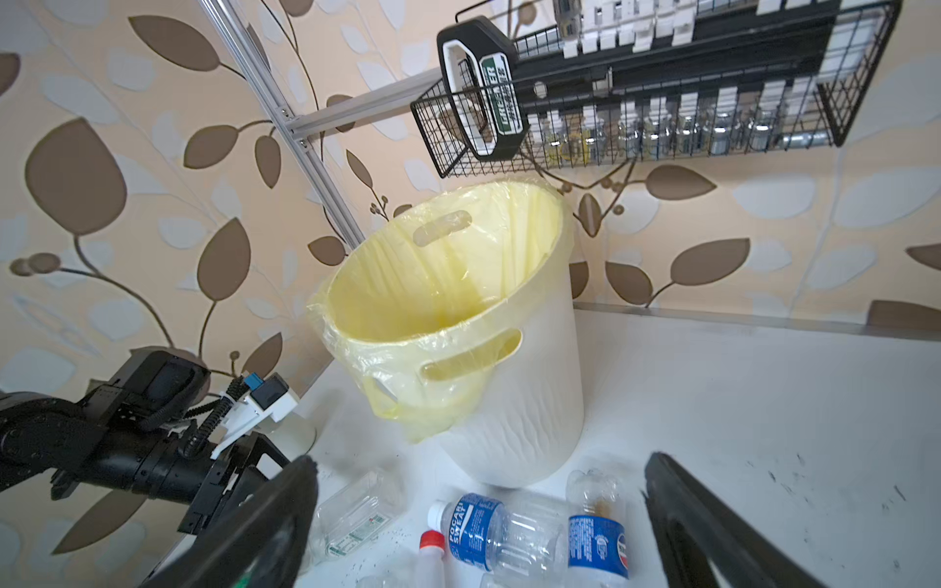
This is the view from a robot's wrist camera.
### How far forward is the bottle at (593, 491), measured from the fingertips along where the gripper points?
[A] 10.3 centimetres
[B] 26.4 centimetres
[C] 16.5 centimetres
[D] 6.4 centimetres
C

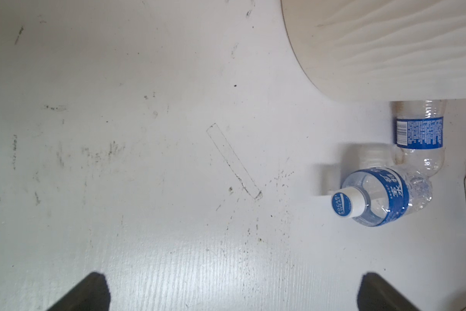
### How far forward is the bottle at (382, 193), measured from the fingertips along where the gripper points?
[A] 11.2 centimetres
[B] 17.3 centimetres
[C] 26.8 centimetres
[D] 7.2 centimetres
B

